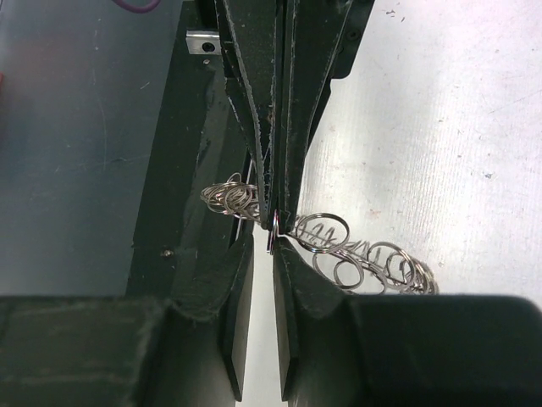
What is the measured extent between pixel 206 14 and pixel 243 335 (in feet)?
0.44

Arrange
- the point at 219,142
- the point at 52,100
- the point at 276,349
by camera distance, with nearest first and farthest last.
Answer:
the point at 276,349
the point at 219,142
the point at 52,100

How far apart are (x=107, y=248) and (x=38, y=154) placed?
0.644 ft

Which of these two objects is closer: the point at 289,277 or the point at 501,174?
the point at 289,277

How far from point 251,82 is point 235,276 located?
0.199 ft

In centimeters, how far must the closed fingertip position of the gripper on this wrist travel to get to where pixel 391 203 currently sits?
22.2

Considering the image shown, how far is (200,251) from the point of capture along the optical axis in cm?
39.2

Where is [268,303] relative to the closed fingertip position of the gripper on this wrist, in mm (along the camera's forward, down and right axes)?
(210, 90, 2)

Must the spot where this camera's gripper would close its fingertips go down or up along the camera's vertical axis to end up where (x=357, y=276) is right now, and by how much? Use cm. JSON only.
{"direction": "down", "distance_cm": 5.6}

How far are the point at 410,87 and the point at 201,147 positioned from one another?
0.24 metres

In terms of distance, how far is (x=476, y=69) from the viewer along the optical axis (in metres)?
0.32

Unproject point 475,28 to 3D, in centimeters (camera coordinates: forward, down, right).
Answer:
(32.8, -17.3, 20.5)

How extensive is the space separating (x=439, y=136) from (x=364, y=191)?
9.0 cm

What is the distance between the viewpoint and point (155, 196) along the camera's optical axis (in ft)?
1.38

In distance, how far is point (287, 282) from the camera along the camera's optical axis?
0.302ft

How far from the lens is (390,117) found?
0.34m

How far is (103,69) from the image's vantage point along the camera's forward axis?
474 millimetres

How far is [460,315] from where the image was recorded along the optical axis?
0.03 m

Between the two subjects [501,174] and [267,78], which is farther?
[501,174]

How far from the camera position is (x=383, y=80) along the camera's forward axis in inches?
13.76

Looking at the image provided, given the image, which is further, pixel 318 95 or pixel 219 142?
pixel 219 142

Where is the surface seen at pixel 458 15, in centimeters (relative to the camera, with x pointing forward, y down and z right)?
(33.4, -18.9, 19.2)

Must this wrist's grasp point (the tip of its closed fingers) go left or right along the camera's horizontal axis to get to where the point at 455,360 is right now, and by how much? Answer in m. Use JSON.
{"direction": "right", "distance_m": 0.020}

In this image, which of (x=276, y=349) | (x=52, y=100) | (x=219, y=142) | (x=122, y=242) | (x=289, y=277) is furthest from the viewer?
(x=52, y=100)

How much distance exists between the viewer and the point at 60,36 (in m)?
0.51

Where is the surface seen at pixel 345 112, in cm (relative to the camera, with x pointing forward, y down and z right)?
(35.8, -9.7, 8.2)

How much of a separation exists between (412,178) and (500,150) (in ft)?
0.27
